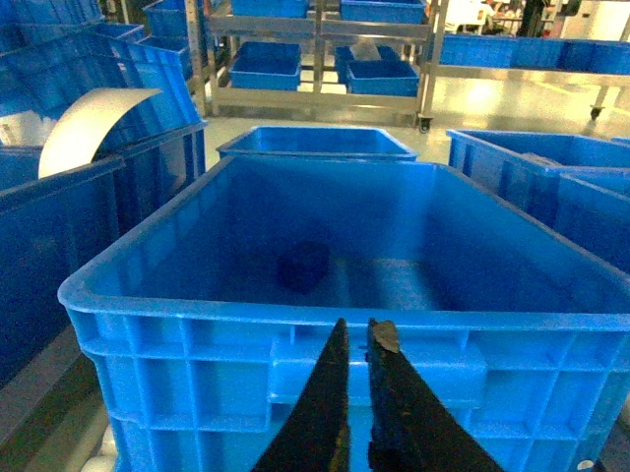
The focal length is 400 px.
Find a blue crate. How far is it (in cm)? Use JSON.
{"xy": [266, 142], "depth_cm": 97.8}
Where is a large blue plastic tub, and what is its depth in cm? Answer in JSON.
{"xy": [202, 348], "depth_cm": 19.7}
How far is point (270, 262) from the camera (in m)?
0.597
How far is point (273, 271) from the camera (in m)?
0.569
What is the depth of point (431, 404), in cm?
7.3
